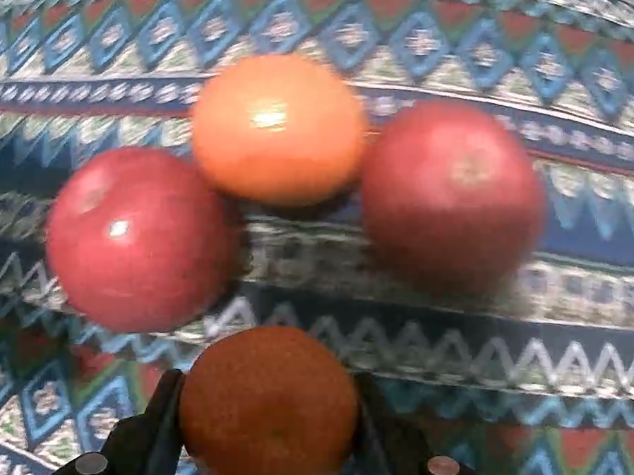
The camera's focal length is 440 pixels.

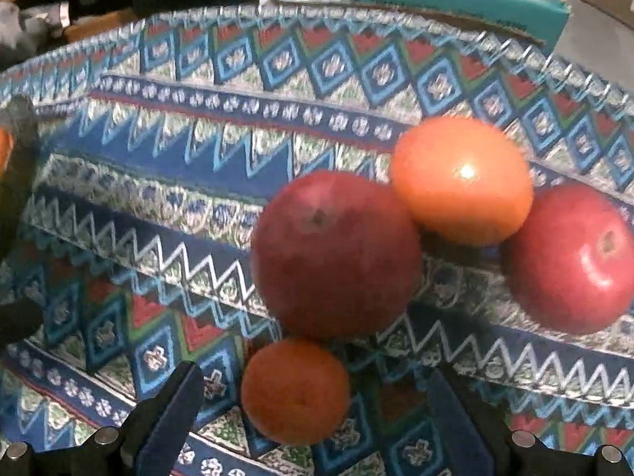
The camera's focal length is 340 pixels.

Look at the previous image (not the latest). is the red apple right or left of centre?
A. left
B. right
A. left
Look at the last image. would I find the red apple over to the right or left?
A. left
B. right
B. right
